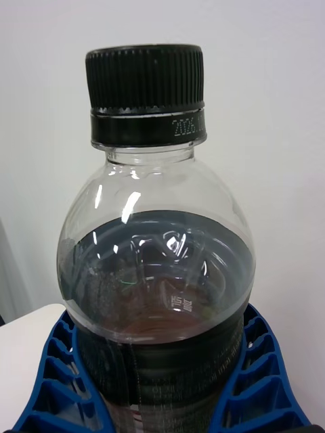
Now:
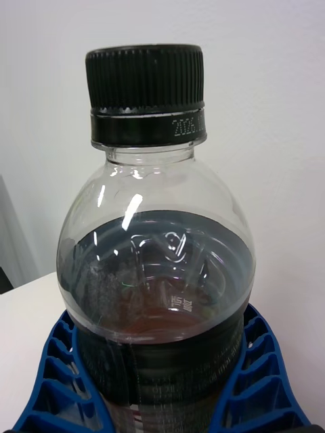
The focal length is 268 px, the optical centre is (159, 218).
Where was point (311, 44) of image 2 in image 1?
[256, 106]
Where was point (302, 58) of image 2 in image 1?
[250, 116]
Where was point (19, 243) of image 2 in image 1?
[13, 276]
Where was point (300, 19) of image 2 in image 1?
[246, 88]
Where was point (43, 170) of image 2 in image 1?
[38, 205]
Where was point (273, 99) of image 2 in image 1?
[232, 147]
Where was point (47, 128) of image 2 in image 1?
[41, 167]
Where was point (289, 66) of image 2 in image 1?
[242, 122]
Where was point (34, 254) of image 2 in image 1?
[28, 287]
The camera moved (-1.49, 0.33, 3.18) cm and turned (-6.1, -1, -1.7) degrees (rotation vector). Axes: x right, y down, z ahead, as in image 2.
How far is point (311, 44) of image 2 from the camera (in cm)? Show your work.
Match in image 1: (256, 106)
Lens distortion: small
With the camera's turn undone = (256, 106) rotated by (6.1, 1, 1.7) degrees = (270, 73)
Parallax in x = 270 - 311 = -41 px
Pixels from centre = 270 - 159 = 111 px
Depth = (focal length × move right - pixels from centre × move ahead) / parallax = (268 × (-1.49) - 111 × 3.18) / (-41) = (-399.32 - 352.98) / (-41) = -752.3 / (-41) = 18.3 cm
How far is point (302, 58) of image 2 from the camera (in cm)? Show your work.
Match in image 1: (250, 116)
Lens distortion: small
With the camera's turn undone = (250, 116) rotated by (6.1, 1, 1.7) degrees = (263, 84)
Parallax in x = 263 - 302 = -39 px
Pixels from centre = 263 - 159 = 104 px
Depth = (focal length × move right - pixels from centre × move ahead) / parallax = (268 × (-1.49) - 104 × 3.18) / (-39) = (-399.32 - 330.72) / (-39) = -730.04 / (-39) = 18.7 cm
